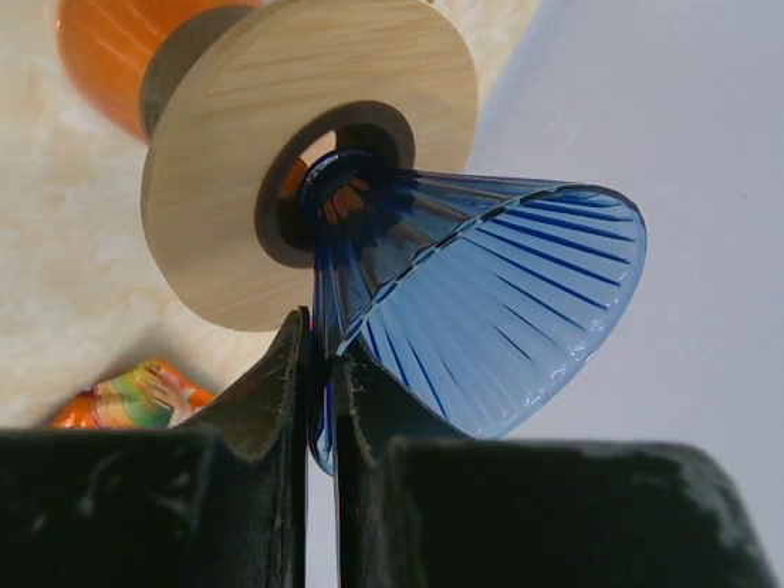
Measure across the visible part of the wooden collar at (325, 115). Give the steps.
Real size: about 10.7 cm
Edge pixels: (158, 264), (440, 14)
Size in the image = sqrt((440 - 158)^2 + (264 - 14)^2) = 377 px
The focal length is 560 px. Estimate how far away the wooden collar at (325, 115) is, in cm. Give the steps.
Depth = focal length * real size / size in the image = 560 * 10.7 / 377 = 15.9 cm
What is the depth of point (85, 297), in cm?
32.5
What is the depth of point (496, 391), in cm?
16.8
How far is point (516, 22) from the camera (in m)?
0.402
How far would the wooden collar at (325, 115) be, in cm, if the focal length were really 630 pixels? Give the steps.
Depth = focal length * real size / size in the image = 630 * 10.7 / 377 = 17.9 cm
